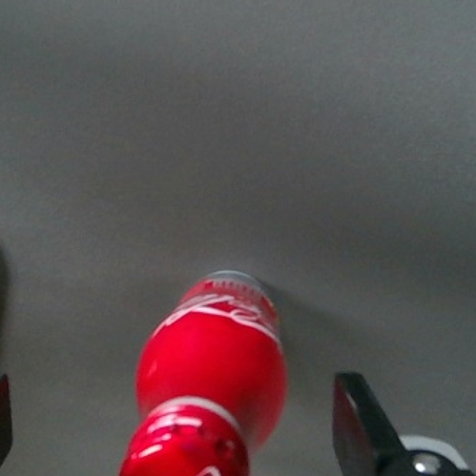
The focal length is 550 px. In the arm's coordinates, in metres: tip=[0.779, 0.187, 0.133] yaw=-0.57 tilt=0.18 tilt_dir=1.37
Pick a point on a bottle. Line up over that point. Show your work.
Bottle: at (207, 401)
Going straight down, the gripper lands at: (166, 383)
Offset right in the image ≈ 0.014 m
Offset up in the image ≈ 0.003 m
Image right, in the arm's axes = (cos(yaw), sin(yaw)) = (cos(-0.57), sin(-0.57)) = (0.842, -0.540)
Image up, in the arm's axes = (-sin(yaw), cos(yaw)) = (0.540, 0.842)
Move = offset right * image right + offset up * image up = 0.014 * (0.842, -0.540) + 0.003 * (0.540, 0.842) = (0.013, -0.005) m
New position = tip + move = (0.779, 0.187) + (0.013, -0.005) = (0.792, 0.182) m
Length of the move = sqrt(0.013^2 + (-0.005)^2) = 0.014 m
Lined up already (within 0.02 m)? 0.014 < 0.02, so yes
